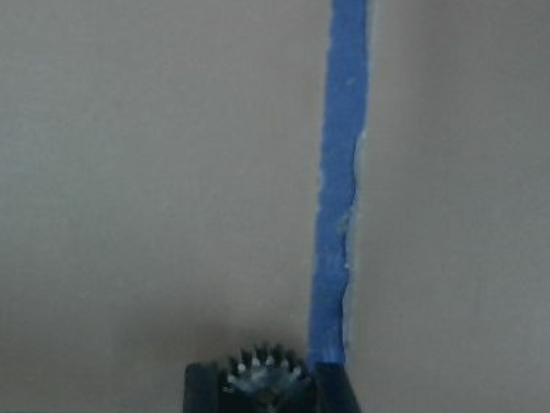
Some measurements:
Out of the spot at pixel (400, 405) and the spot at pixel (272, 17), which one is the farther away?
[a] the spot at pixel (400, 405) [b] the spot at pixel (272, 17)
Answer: a
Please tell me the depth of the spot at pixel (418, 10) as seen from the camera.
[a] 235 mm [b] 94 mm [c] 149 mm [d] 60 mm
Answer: c
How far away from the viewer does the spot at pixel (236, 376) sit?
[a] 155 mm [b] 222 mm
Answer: a
